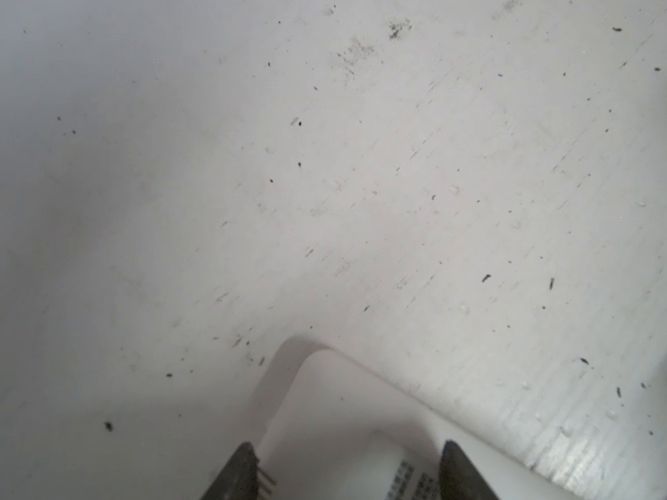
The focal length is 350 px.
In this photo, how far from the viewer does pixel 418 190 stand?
0.13 m

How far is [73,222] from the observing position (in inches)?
5.08

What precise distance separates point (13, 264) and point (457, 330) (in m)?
0.16

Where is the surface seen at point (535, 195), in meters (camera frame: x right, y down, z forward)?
(0.076, -0.019, 0.129)

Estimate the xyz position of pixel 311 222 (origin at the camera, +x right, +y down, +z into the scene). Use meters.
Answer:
(-0.008, -0.009, 0.127)

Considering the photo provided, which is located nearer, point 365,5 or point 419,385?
point 419,385

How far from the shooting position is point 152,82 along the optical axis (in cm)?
14.1

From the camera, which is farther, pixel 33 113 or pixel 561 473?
pixel 33 113

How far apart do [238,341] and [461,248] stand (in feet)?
0.28

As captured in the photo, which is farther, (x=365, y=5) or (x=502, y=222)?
(x=365, y=5)

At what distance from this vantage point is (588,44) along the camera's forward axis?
14.4 cm

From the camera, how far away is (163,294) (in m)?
0.12

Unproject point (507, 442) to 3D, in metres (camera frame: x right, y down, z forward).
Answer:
(0.057, 0.059, 0.111)

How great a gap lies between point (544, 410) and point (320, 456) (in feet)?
0.25

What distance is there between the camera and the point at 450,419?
0.11 meters

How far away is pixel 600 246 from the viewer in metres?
0.12

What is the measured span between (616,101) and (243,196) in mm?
151

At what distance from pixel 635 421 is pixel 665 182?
0.08 meters

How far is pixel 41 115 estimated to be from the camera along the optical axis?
0.14 metres

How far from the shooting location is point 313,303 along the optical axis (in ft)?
0.40

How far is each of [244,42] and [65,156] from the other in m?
0.08
